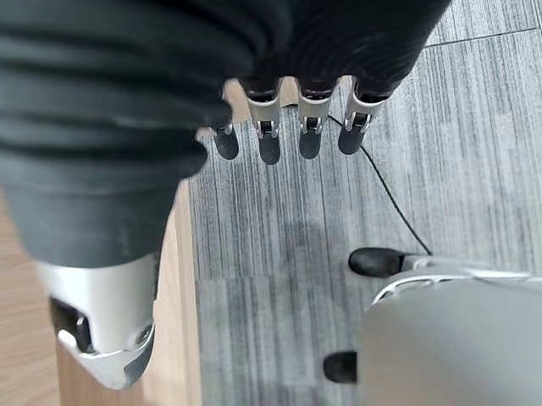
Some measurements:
Operator: Between pixel (x=40, y=145) and pixel (x=441, y=127), how much farther out is the latter?
a) 54.4 cm
b) 99.5 cm
Robot: a
Operator: Estimate how far from the lens pixel (x=297, y=33) is.
a) 4.5 cm
b) 3.1 cm
c) 6.4 cm
d) 2.2 cm
Robot: c
Operator: Find the distance between pixel (x=492, y=233) and the camera.
a) 20.5 cm
b) 12.6 cm
c) 54.8 cm
d) 33.5 cm
Robot: c
Operator: Which has the larger distance to the camera, pixel (x=486, y=254) or pixel (x=54, y=205)?
a) pixel (x=486, y=254)
b) pixel (x=54, y=205)
Robot: a
Operator: Checking: how far is pixel (x=498, y=80) from my camera right now?
a) 38.2 cm
b) 56.2 cm
Robot: b
Operator: Length of the straight line joining pixel (x=54, y=205) and pixel (x=297, y=33)?
a) 3.0 cm
b) 6.3 cm
c) 2.1 cm
d) 4.3 cm
Robot: b
